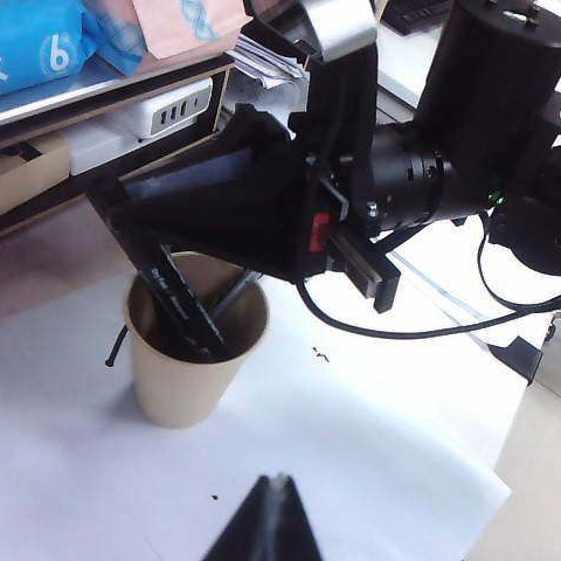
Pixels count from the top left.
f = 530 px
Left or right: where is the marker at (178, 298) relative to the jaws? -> Left.
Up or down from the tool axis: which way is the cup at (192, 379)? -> Down.
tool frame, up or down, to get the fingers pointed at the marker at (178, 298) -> Down.
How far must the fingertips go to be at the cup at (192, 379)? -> 19.1 centimeters.
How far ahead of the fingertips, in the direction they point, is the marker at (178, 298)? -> 15.6 centimeters.
